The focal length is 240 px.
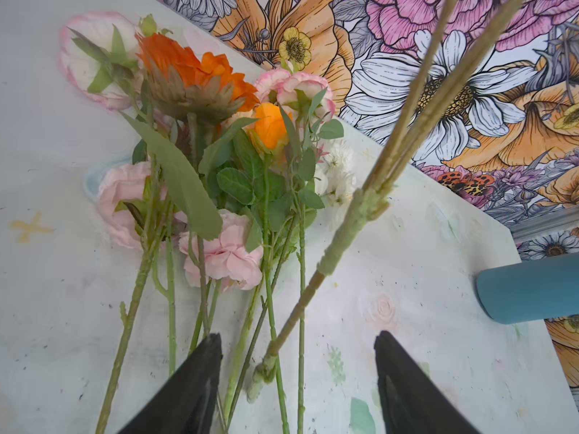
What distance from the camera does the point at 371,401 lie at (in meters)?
0.281

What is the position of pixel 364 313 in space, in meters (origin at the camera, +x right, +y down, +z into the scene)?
(0.100, 0.119, 0.323)

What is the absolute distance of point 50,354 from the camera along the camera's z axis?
7.00 inches

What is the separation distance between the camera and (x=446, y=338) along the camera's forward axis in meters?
0.386

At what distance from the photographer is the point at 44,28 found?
0.261 m

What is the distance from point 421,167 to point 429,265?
0.267 metres

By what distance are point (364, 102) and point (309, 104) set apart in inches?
9.03

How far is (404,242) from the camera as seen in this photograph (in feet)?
1.391

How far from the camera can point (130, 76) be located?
0.779ft

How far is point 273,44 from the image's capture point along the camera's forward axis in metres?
0.412

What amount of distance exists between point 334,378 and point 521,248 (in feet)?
2.730

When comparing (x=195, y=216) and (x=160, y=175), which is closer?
(x=195, y=216)

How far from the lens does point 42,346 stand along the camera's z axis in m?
0.178

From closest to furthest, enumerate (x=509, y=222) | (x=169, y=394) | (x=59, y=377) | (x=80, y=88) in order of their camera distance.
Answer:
(x=169, y=394) → (x=59, y=377) → (x=80, y=88) → (x=509, y=222)

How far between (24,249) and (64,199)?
44mm

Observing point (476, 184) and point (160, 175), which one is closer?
point (160, 175)

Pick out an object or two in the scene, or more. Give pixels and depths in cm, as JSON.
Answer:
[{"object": "blue vase", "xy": [562, 287], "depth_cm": 37.7}]

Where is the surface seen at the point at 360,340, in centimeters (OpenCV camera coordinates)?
(8.9, 14.3, 30.4)
